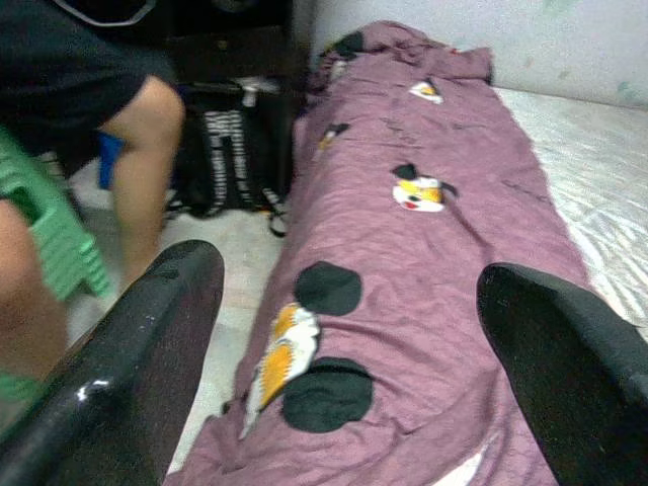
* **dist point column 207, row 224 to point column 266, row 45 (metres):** 0.54
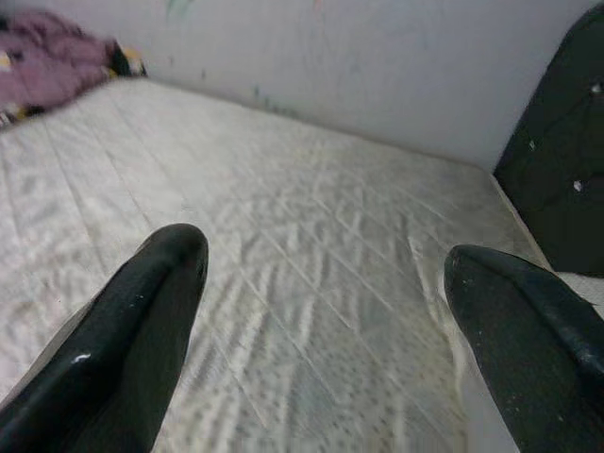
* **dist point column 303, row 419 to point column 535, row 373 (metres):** 0.44
